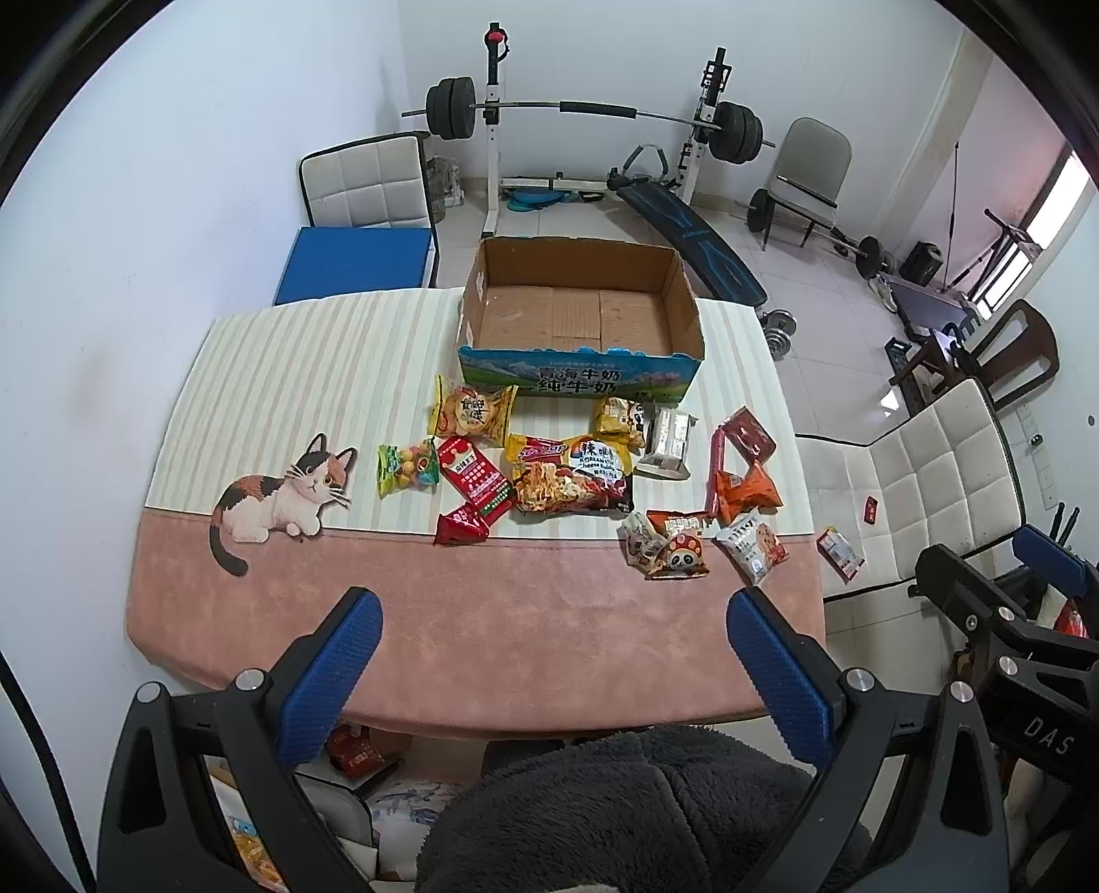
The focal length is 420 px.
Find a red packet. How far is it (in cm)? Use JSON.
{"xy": [490, 494], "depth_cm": 57.8}
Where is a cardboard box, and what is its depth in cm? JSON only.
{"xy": [558, 317], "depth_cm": 71.1}
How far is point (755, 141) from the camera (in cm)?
138.2
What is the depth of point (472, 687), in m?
0.473
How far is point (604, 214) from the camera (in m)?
2.089
